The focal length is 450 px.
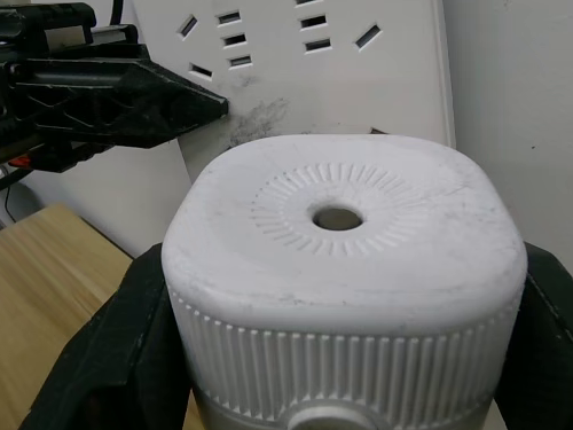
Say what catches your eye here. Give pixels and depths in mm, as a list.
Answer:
- mosquito repellent heater [344, 289]: 60 mm

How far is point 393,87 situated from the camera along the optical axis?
11.8cm

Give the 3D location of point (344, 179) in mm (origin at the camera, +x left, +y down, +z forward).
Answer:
(-11, -7, 86)

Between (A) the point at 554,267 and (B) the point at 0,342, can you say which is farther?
(B) the point at 0,342

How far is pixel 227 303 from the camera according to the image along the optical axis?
0.197 feet

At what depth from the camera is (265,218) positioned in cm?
7.5

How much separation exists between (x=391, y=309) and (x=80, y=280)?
49.9cm

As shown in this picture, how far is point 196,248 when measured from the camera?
0.221ft

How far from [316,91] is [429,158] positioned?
5.0 centimetres

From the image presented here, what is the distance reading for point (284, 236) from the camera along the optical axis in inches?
2.78

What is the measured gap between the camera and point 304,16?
0.117 metres

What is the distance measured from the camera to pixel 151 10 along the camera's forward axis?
0.136m

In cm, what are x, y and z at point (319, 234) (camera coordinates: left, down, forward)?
(-0.5, 0.3, 7.1)

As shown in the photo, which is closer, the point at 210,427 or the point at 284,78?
the point at 210,427

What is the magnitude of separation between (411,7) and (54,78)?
11.4 centimetres

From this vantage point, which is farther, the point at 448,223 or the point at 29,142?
the point at 29,142

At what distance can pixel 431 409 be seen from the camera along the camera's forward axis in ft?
0.210
